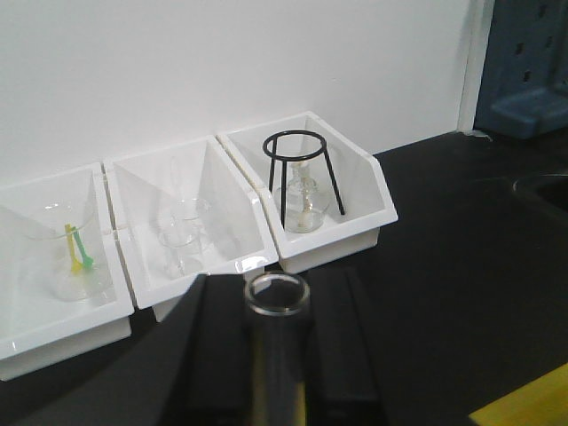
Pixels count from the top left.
Query: What distance is the spot at pixel <339, 89> from the camera at?
(a) 107.5 cm (b) 45.5 cm (c) 165.4 cm (d) 69.9 cm
Result: d
Query: Distance, the spot at pixel <50, 34> to the spot at pixel <527, 366>?
(a) 94.8 cm (b) 61.3 cm (c) 39.6 cm
Result: b
Query: Please compute the straight-line distance between the spot at pixel <169, 354> and the spot at pixel <417, 49>.
(a) 43.4 cm (b) 25.5 cm (c) 125.7 cm (d) 73.9 cm
Result: d
Query: how far the spot at pixel <252, 285> from the spot at pixel <339, 89>
(a) 34.8 cm (b) 62.9 cm
Result: b
Query: Which one's nearer, the spot at pixel <509, 259> or the spot at pixel <169, 354>?
(a) the spot at pixel <509, 259> (b) the spot at pixel <169, 354>
Result: b
Query: The spot at pixel <527, 366> — depth?
(a) 23.0 cm (b) 41.6 cm (c) 7.1 cm (d) 12.8 cm
Result: b
